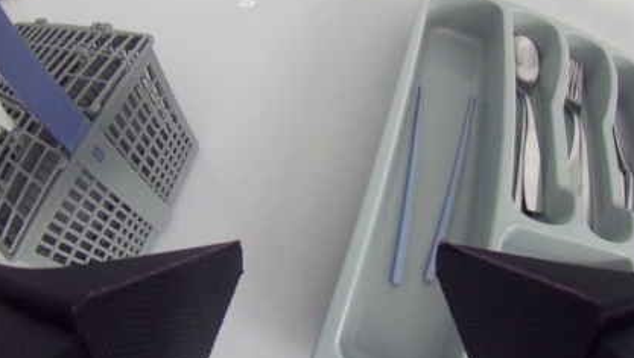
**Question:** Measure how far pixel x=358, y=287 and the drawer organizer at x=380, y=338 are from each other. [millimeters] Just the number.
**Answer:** 45

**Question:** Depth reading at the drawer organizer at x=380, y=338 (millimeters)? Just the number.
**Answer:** 207

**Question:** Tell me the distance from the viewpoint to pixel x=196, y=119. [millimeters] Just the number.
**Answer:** 294

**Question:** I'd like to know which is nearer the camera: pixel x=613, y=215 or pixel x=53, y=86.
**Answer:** pixel x=53, y=86

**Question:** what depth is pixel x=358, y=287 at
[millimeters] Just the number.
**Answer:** 198

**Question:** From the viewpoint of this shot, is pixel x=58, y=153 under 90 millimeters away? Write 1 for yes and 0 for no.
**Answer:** 0

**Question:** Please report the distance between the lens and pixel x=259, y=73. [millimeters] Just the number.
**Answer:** 317

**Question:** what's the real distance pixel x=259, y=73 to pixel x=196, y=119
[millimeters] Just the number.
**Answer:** 74

